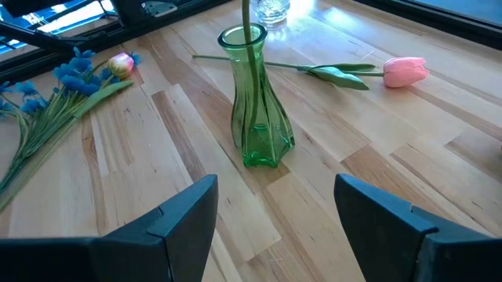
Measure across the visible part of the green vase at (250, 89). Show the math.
Actual size ≈ 13.1 cm
Opposite edges: (235, 26), (270, 165)
Apparent size = √((270 − 235)² + (165 − 26)²) = 143 px
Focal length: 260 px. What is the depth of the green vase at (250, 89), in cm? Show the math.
Distance = focal length × actual size ÷ apparent size = 260 × 13.1 ÷ 143 = 23.8 cm
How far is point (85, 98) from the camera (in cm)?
38.1
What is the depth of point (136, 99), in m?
0.374
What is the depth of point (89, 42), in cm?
48.8
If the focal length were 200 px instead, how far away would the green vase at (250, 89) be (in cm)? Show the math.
Distance = focal length × actual size ÷ apparent size = 200 × 13.1 ÷ 143 = 18.3 cm
